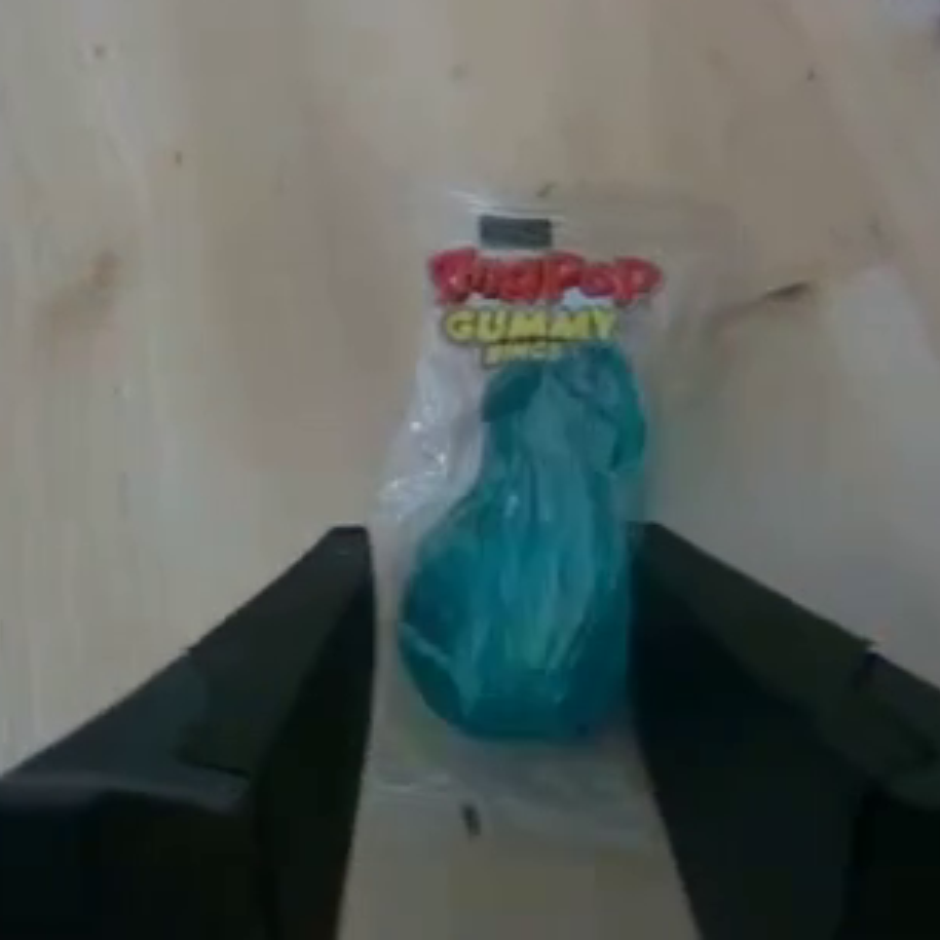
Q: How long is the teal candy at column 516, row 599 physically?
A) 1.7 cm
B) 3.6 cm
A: B) 3.6 cm
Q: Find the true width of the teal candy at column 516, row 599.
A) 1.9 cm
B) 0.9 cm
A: A) 1.9 cm
